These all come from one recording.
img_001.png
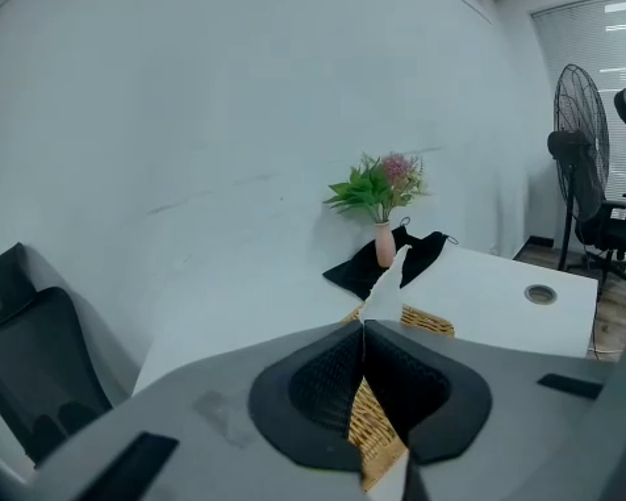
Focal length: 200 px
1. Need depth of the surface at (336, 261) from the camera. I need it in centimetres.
That's 61.0 cm.
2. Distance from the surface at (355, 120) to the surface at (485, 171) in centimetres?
Straight line: 88.1 cm.
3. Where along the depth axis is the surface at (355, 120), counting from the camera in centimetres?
Maybe 51.2 cm.
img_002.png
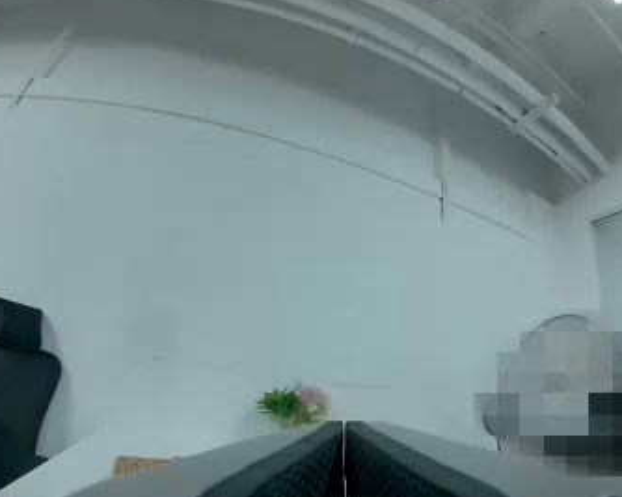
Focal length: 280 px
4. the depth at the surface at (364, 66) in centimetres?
It's 178.0 cm away.
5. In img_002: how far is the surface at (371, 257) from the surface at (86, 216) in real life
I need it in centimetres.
Estimated: 125.6 cm.
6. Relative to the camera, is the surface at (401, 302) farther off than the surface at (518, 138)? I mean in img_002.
No.
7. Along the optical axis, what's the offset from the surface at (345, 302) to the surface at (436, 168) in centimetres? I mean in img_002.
Depth difference is 44.3 cm.
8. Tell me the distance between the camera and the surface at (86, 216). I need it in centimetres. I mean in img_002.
About 102.3 cm from the camera.
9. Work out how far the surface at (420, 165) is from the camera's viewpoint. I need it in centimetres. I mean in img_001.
I'd say 62.6 cm.
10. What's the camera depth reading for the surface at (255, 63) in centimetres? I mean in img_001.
38.9 cm, roughly.
